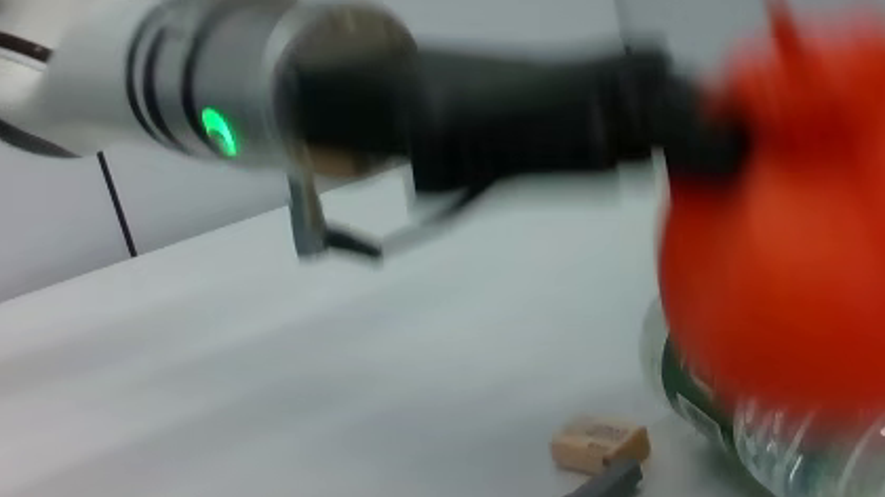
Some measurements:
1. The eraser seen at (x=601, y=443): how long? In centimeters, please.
3.8 centimeters
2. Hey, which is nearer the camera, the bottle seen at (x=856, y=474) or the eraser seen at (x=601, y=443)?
the bottle
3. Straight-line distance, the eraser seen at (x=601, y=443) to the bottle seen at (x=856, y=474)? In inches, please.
4.8 inches
